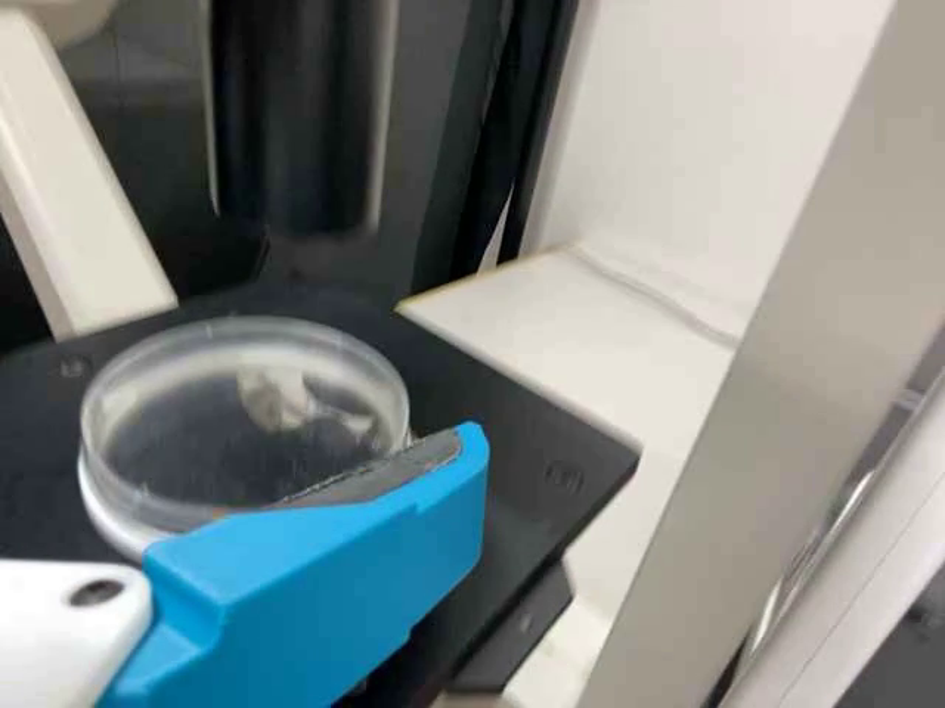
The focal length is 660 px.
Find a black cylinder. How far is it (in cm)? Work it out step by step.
Location: (300, 67)
Opposite edges: (210, 118), (387, 118)
Size in the image = 387 - 210 = 177 px
Actual size: about 4.2 cm
Depth = focal length * actual size / size in the image = 660 * 4.2 / 177 = 15.7 cm
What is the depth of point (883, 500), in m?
0.154
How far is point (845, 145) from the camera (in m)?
0.091
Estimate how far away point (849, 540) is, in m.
0.158
